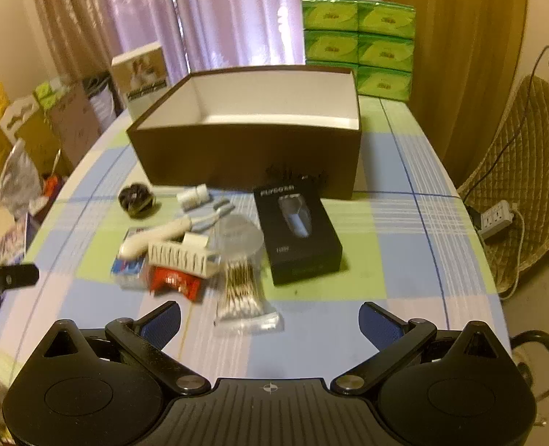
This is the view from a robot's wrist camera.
<question>What distance is there between pixel x=295, y=17 and pixel x=175, y=170 in mm? A rough figure will do.</question>
<answer>1287 mm</answer>
<question>From where this photo was taken, how far away is pixel x=295, y=17 in mm? A rough figure will do.</question>
<answer>1148 mm</answer>
<question>Pixel x=222, y=29 — depth in mm? A rough figure will do.</question>
<answer>1235 mm</answer>
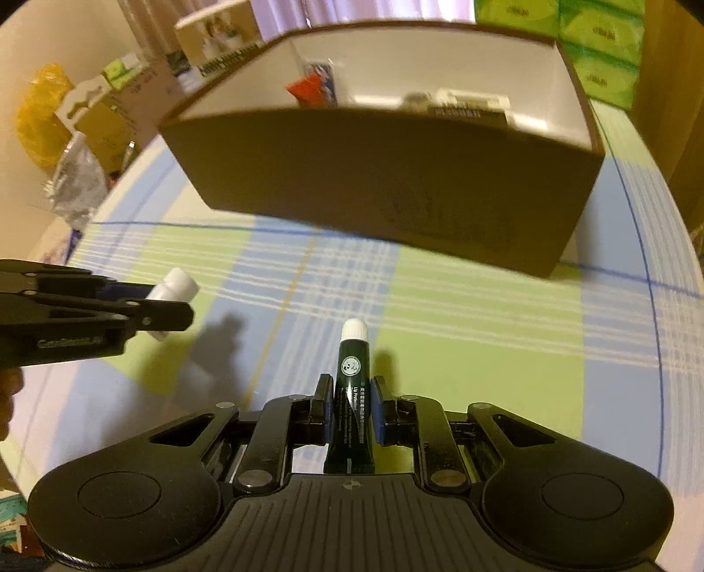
<question>What distance is there between pixel x=86, y=386 and pixel x=309, y=365 in mm? A rough figure will do.</question>
<answer>247 mm</answer>
<question>From where this photo was taken, how far away is pixel x=296, y=214 in mm? A rough figure will do.</question>
<answer>280 mm</answer>
<question>Pixel x=309, y=365 — depth in mm? A rough figure will do.</question>
<answer>223 mm</answer>
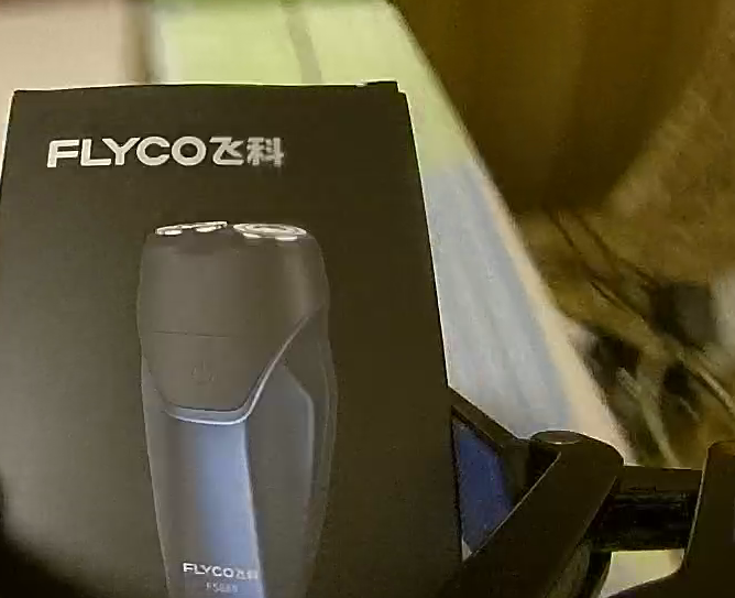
<question>What distance is there between pixel x=541, y=105 and pixel x=494, y=343 in mm? A rough figure will do.</question>
<answer>541 mm</answer>
<question>From where this photo was taken, how far away is pixel x=194, y=21 in mm? A rough figure will do.</question>
<answer>507 mm</answer>
<question>Pixel x=541, y=105 — depth in mm? A rough figure will do.</question>
<answer>854 mm</answer>
